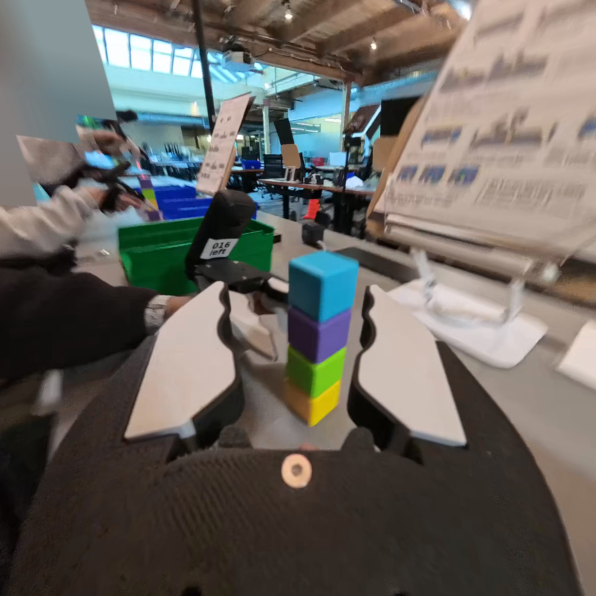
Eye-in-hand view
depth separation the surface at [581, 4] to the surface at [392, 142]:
159.7 centimeters
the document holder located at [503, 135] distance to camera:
30.5 centimeters
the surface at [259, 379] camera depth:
31.0 centimeters
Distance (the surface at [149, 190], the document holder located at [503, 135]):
113.7 centimeters
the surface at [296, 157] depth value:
268.7 centimeters
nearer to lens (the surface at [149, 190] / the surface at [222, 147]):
The surface at [149, 190]
